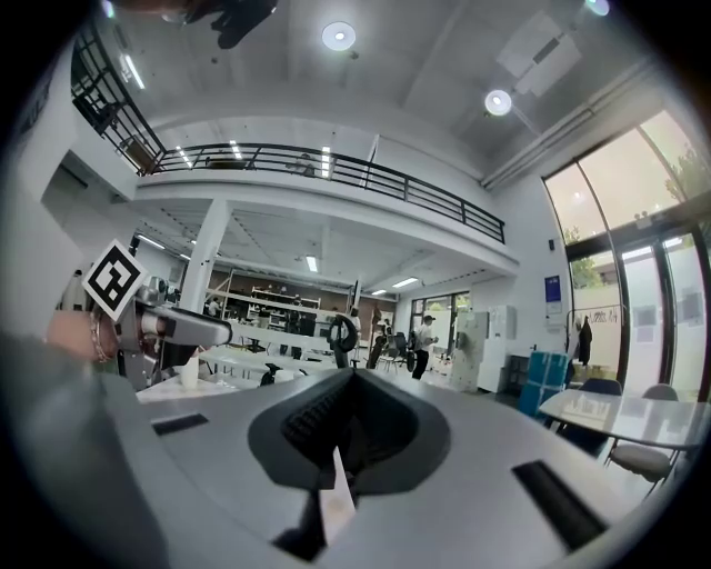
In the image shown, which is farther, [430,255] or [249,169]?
[430,255]

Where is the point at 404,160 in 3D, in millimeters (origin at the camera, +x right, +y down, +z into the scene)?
(996, -2691, 3033)

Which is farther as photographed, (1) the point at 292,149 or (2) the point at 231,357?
(1) the point at 292,149

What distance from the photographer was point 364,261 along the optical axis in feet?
14.420

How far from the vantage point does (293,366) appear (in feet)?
6.885

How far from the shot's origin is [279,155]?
2268 millimetres

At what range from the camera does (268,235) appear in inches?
133.51

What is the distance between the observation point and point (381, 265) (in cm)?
444.8

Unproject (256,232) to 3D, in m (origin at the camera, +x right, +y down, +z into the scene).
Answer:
(-2.319, -1.191, 3.335)

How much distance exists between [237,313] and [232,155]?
6022 mm

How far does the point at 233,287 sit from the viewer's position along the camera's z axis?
6.481 m

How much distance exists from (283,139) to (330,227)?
15.497 feet

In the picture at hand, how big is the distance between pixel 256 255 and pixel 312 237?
2.626 meters

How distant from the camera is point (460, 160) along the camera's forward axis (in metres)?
3.218

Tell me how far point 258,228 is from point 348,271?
2997 mm

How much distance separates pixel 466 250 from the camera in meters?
2.522

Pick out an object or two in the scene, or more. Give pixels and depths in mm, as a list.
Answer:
- railed mezzanine (332, 167): 2378 mm

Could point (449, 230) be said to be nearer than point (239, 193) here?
No
